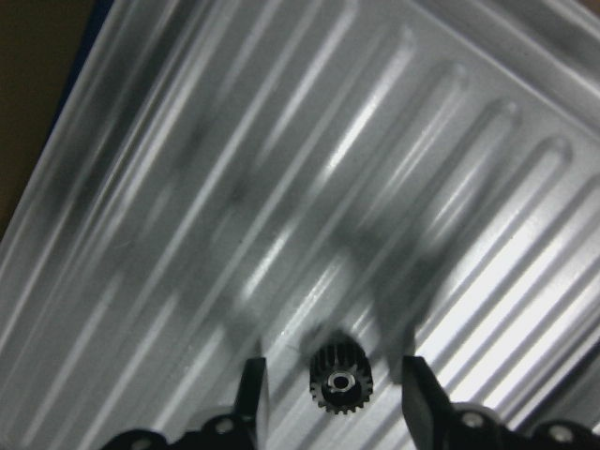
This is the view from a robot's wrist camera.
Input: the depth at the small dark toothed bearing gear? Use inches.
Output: Approximately 5.6 inches.
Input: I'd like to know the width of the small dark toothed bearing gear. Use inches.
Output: Something like 0.8 inches.
